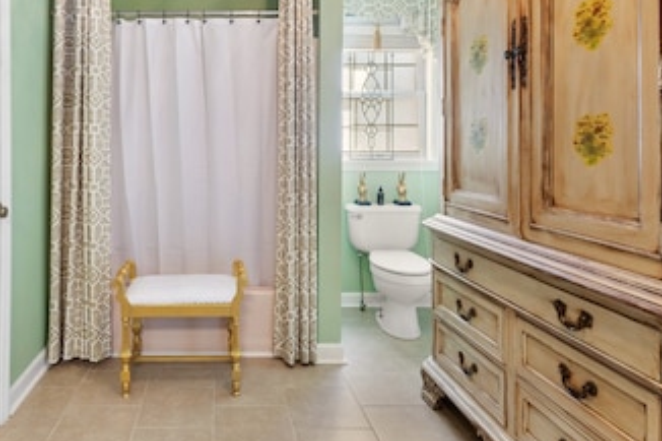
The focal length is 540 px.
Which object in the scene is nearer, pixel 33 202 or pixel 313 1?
pixel 33 202

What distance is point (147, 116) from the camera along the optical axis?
9.53 feet

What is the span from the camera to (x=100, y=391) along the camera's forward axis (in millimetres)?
2475

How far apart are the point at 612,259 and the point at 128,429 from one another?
1.80 meters

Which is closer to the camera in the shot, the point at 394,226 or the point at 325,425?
the point at 325,425

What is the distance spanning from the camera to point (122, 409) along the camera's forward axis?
7.65 ft

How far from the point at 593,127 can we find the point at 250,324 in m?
1.99

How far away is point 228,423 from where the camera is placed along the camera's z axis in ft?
7.56

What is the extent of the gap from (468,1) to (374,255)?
1765mm

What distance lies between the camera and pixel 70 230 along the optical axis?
257 centimetres

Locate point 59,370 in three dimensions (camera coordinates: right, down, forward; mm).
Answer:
(-1369, 754, 2628)

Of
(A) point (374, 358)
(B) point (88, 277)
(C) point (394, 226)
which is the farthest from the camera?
(C) point (394, 226)

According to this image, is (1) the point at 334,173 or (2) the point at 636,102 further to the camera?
(1) the point at 334,173

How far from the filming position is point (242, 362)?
2.93 metres

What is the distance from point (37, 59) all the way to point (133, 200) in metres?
0.93

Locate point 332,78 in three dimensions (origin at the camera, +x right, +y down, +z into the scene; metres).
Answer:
(-0.01, -0.75, 2.82)

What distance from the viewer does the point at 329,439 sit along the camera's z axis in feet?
7.42

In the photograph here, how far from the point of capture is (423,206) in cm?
396

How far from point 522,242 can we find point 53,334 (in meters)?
2.20

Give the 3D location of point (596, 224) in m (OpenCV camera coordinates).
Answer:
(0.65, 0.00, 1.54)

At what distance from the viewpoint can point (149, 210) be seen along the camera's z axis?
2971 mm

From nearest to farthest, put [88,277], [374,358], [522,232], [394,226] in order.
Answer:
1. [522,232]
2. [88,277]
3. [374,358]
4. [394,226]

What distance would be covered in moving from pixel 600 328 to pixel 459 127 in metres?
0.95
